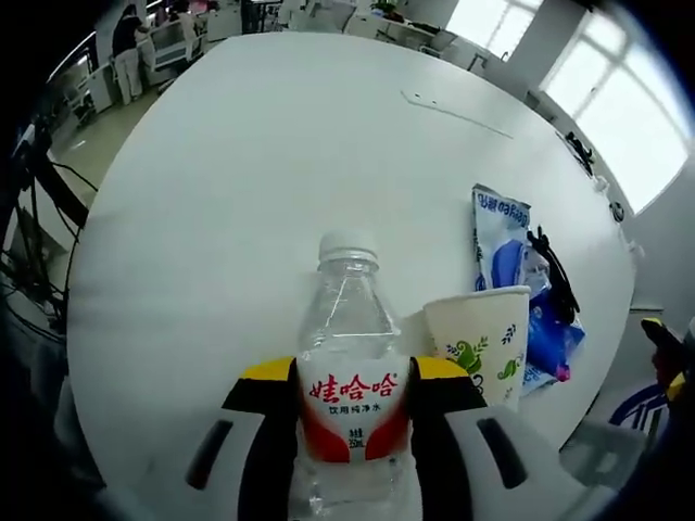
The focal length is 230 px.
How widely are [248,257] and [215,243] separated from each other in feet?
0.10

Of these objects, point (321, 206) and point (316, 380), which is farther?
point (321, 206)

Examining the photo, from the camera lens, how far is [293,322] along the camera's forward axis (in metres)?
0.14

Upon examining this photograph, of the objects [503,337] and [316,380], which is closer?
[316,380]

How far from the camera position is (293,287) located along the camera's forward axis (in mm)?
155

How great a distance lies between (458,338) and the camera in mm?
114

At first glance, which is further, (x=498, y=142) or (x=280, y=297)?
(x=498, y=142)

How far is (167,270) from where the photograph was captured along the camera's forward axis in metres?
0.14

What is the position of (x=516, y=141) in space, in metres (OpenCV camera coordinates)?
(0.379, -0.275, 0.388)

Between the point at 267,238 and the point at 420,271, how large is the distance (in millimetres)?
123

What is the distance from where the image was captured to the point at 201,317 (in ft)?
0.43

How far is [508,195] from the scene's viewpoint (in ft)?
0.87

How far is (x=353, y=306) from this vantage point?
102 mm

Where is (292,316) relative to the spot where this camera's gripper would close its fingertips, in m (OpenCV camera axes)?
(-0.038, -0.012, 0.022)

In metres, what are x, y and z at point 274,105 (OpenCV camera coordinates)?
(-0.105, -0.201, 0.240)

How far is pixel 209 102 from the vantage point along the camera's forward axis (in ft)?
0.75

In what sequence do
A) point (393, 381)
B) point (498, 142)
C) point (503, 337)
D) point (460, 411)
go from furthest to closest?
point (498, 142) → point (503, 337) → point (393, 381) → point (460, 411)

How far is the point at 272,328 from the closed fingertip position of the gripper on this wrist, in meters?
0.05

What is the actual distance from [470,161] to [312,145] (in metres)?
0.22

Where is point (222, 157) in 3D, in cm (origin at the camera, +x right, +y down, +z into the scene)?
(-13.3, -10.2, 18.8)

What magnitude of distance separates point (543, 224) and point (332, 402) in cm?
37.8

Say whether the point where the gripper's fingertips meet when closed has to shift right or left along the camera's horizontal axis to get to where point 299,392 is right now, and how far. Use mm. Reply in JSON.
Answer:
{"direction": "left", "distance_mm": 21}

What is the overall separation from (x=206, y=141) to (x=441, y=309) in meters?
0.28

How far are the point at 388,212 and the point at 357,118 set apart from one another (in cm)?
15.1

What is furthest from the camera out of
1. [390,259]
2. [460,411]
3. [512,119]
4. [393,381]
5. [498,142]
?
[512,119]

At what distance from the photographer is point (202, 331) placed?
127 millimetres

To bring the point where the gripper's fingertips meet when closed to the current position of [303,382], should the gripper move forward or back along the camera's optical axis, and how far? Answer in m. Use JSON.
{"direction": "back", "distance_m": 0.040}
